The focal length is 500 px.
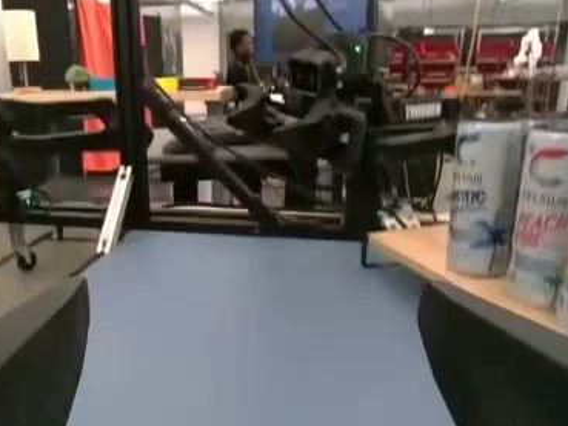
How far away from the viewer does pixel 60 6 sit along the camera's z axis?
360.8 centimetres

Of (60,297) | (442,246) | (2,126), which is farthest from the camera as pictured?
(2,126)

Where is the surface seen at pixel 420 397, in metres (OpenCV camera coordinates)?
(0.114, 0.157, 0.438)

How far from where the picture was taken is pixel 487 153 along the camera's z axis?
1.732 feet

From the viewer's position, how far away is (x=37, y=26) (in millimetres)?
3569

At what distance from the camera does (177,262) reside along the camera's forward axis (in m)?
0.73

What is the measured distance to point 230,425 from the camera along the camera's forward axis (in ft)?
1.28

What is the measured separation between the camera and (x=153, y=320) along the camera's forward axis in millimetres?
549

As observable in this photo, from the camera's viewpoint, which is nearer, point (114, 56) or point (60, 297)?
point (60, 297)

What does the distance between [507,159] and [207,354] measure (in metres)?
0.36

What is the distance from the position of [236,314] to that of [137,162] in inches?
12.88

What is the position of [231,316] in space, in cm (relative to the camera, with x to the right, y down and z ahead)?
(-6.2, 11.9, 57.0)

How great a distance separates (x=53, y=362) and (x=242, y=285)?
0.58 m

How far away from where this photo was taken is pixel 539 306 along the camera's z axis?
469 millimetres

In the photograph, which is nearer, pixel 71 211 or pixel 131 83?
pixel 131 83

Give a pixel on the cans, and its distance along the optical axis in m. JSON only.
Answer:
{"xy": [564, 223], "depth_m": 0.444}

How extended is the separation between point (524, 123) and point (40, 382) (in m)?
0.53

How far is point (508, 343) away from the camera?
0.274 feet
